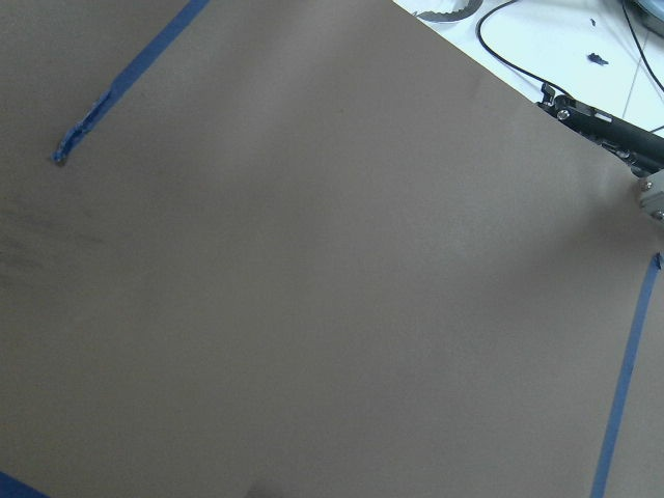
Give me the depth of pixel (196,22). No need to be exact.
Depth: 32 cm.
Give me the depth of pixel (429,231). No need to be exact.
Depth: 33 cm.
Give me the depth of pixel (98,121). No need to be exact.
Depth: 28 cm.
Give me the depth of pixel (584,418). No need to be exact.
Depth: 33 cm.
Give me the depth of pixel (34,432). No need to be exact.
Depth: 23 cm.
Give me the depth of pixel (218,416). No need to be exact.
Depth: 26 cm.
